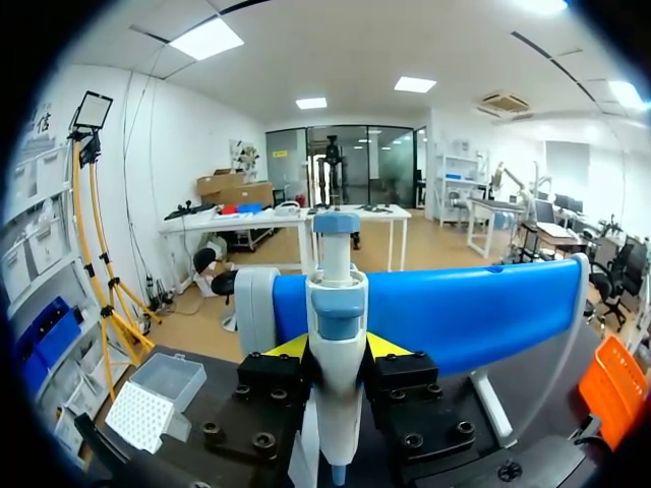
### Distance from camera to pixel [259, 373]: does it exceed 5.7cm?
Yes.

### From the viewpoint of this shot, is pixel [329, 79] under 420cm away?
Yes.

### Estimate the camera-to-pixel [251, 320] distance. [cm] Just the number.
10

